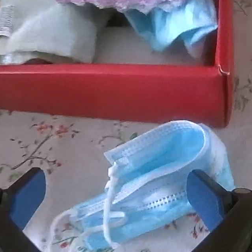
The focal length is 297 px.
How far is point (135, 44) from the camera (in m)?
0.202
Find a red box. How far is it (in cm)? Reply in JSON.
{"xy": [73, 88], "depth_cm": 16.8}
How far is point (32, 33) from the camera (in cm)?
17.2
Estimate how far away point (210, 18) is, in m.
0.144
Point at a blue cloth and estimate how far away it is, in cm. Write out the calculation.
Pixel: (177, 25)
Opposite edges: (167, 3), (194, 57)
Size in pixels = sqrt((194 - 167)^2 + (57 - 3)^2) = 60 px
Physical size: about 3.4 cm
Depth = focal length * physical size / size in pixels = 297 * 3.4 / 60 = 16.8 cm
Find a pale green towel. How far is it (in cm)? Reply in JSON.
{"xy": [41, 21], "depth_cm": 17.8}
